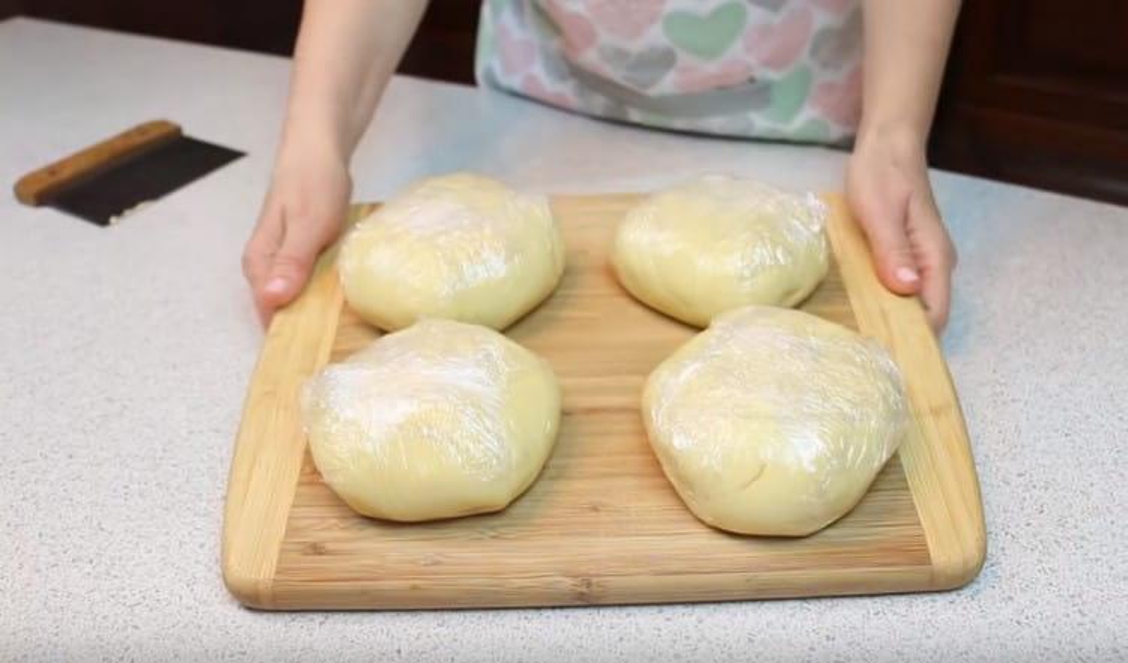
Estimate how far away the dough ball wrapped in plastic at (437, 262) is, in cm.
86.0
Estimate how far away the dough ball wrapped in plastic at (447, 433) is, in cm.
70.0
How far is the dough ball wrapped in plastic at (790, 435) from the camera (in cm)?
69.3
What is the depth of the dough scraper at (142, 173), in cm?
120.1
